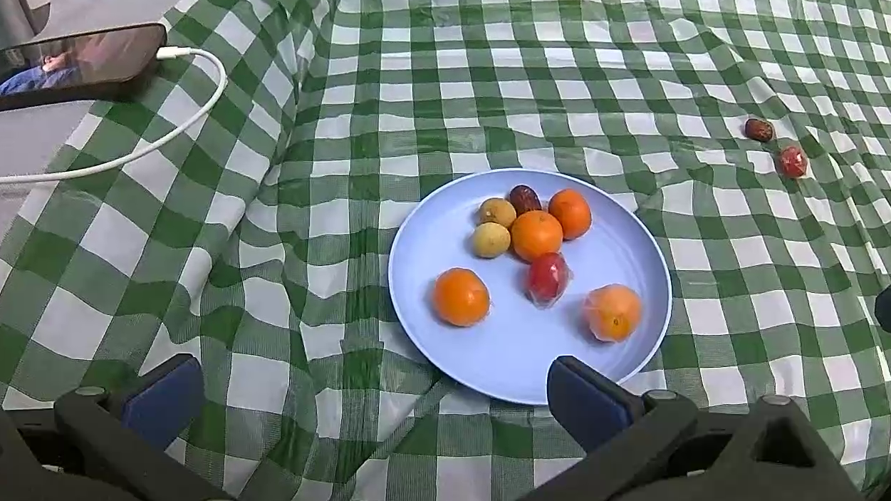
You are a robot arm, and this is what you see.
Operator: When adding a border on one side to centre the phone, which side is left without a border, right or left?
Robot: right
Operator: Should a planner that only sees the left half of the picture be able to grasp the phone?
Robot: yes
